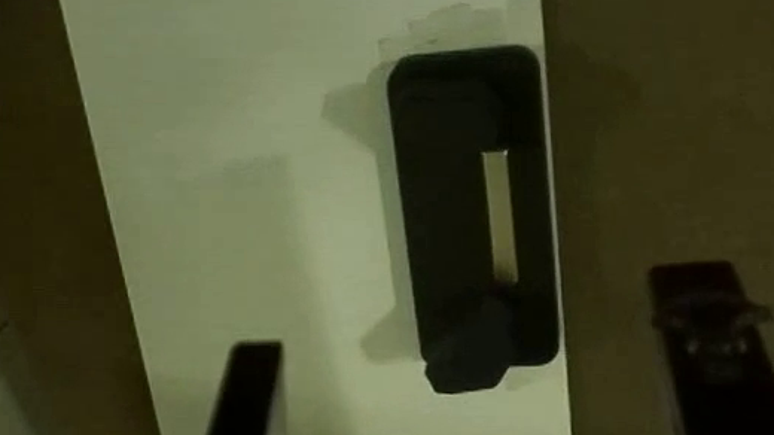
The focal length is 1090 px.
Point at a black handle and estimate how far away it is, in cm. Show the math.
Location: (441, 178)
Endpoints: (460, 51), (494, 386)
Apparent size = √((494 − 460)² + (386 − 51)²) = 337 px
True size ≈ 13.4 cm
Distance = focal length × true size / apparent size = 1090 × 13.4 / 337 = 43.3 cm
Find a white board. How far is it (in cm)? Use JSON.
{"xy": [218, 75], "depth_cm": 45.0}
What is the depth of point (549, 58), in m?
0.427
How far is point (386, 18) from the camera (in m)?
0.427
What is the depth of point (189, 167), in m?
0.469
